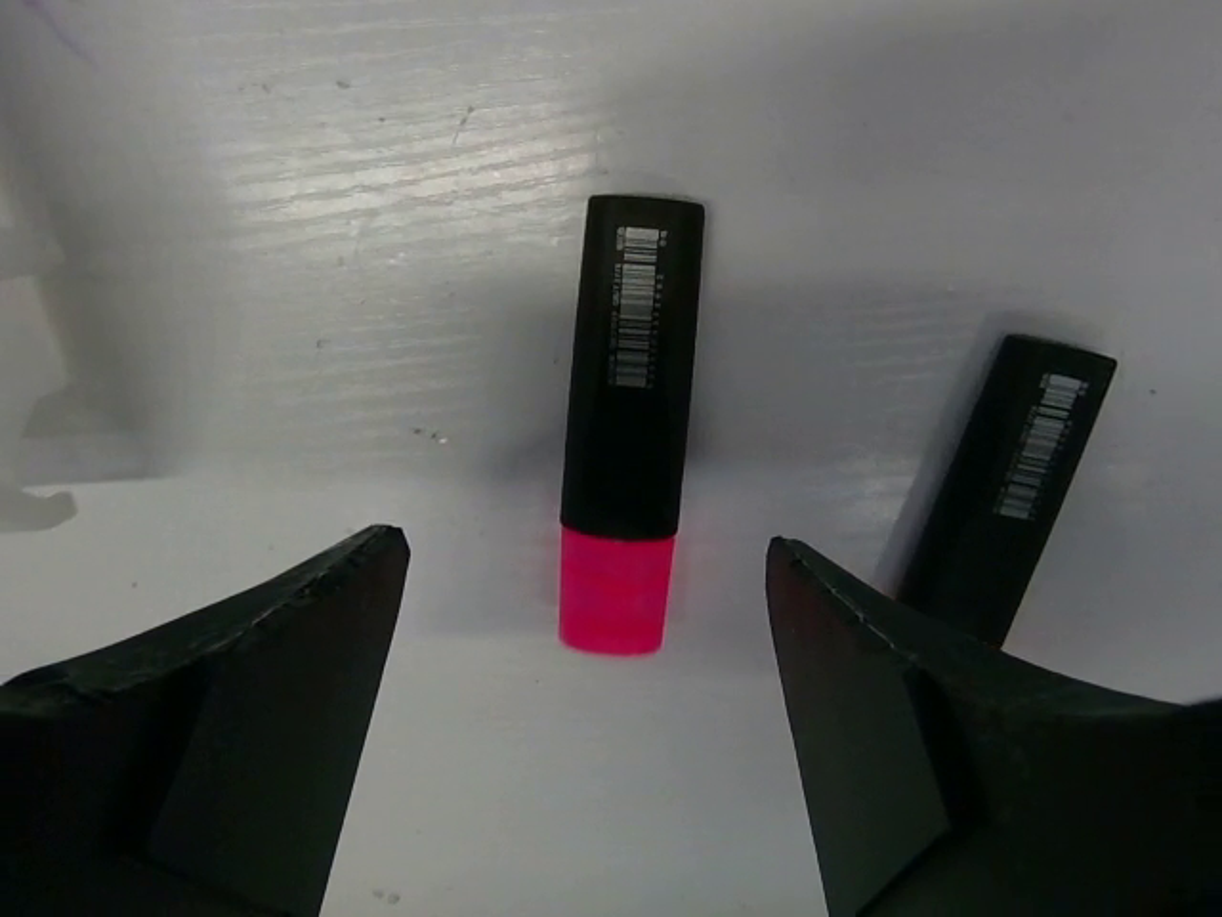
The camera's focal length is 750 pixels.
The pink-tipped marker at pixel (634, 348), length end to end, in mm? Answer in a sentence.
The length of the pink-tipped marker at pixel (634, 348) is about 104 millimetres.

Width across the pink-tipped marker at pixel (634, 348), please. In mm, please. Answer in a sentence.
To fit around the pink-tipped marker at pixel (634, 348), the fingers should spread 26 millimetres.

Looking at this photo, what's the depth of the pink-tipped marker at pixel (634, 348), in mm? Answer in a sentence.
The pink-tipped marker at pixel (634, 348) has a depth from the camera of 157 millimetres.

